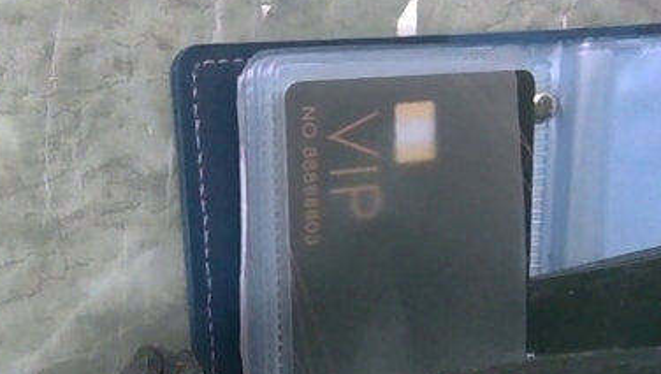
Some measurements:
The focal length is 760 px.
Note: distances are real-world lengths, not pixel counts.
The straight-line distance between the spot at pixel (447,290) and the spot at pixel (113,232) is 6.6 cm.
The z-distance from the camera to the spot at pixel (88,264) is 13.9 cm.
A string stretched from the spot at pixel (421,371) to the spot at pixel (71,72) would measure 8.9 cm.
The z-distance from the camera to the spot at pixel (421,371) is 15.3 cm.
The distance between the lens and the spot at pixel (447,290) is 15.4 cm.
